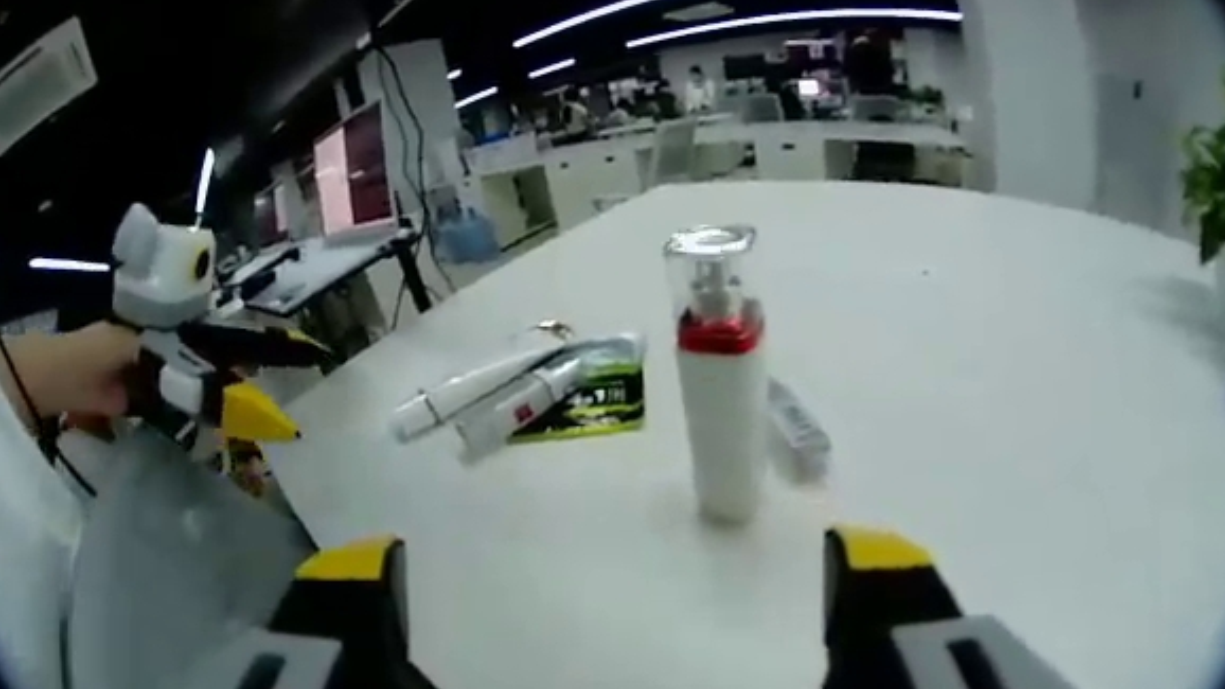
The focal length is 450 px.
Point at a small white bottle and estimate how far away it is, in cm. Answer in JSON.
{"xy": [719, 321], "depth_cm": 19.2}
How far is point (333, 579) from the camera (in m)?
0.077
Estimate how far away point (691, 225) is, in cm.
80.1
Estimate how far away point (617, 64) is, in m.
5.017
